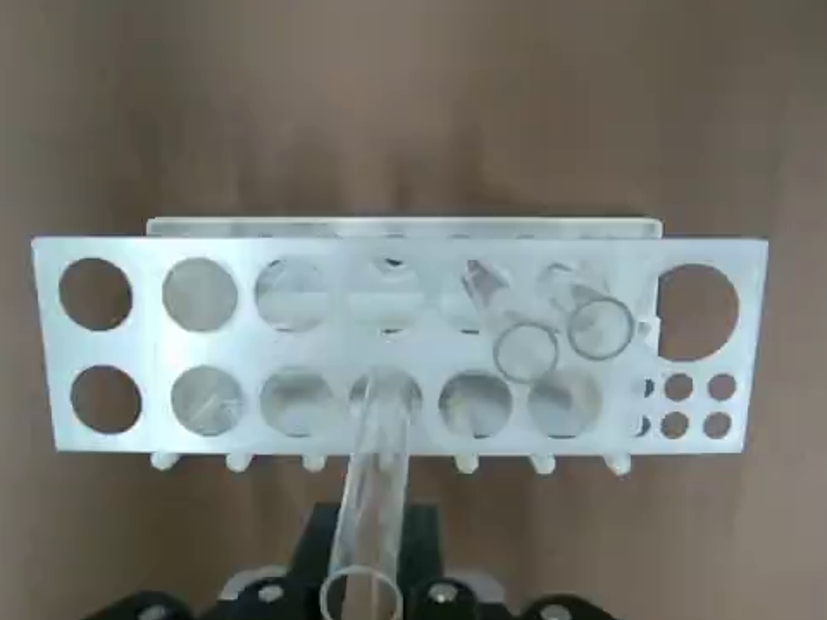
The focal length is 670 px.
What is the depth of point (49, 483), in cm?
32.3
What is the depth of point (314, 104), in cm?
28.3
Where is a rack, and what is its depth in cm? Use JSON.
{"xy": [119, 343], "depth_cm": 20.6}
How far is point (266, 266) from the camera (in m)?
0.200
